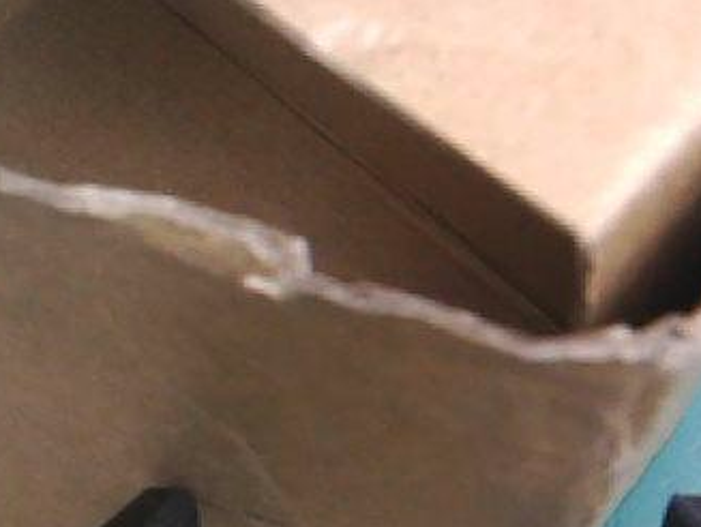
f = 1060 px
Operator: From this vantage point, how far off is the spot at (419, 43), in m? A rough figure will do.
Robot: 0.11 m
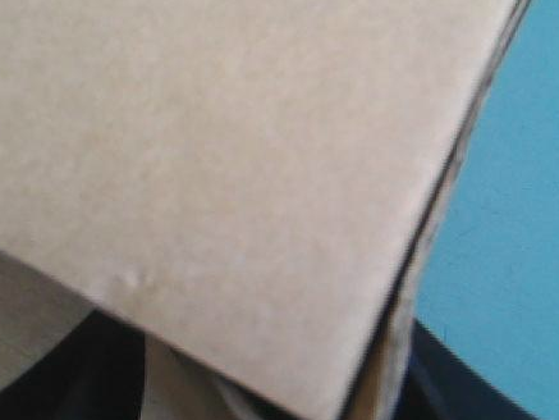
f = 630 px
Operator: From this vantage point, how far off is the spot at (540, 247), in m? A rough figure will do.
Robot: 0.26 m
